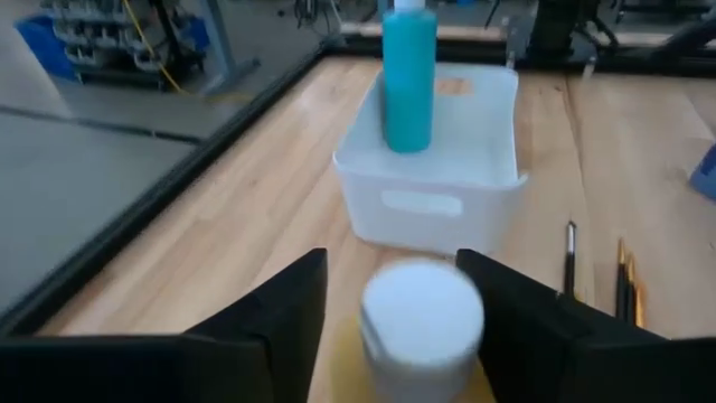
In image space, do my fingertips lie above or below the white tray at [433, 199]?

In the image, the fingertips are below the white tray at [433, 199].

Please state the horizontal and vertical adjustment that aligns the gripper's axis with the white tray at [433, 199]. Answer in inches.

The in-plane displacement from the gripper axis to the white tray at [433, 199] amounts to 1.6 inches right and 1.1 inches down.

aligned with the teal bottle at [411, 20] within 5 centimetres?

Nope

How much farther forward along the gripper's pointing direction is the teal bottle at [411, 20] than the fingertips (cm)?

About 24.7 centimetres, forward only.

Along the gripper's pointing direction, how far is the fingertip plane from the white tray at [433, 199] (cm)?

About 14.1 centimetres, forward only.

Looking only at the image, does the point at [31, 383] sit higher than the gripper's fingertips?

Nope.

